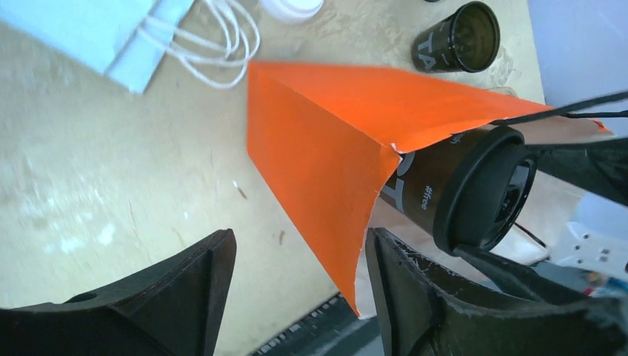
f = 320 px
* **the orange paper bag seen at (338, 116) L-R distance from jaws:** 2.0 centimetres to the right
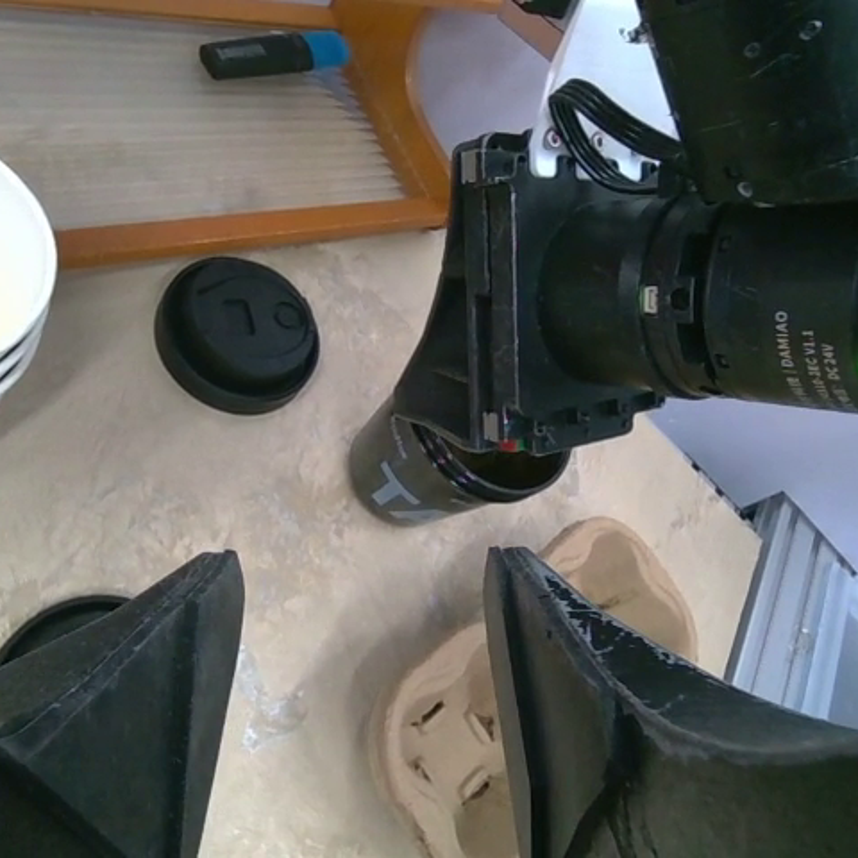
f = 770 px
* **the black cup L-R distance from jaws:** 1.6 centimetres to the right
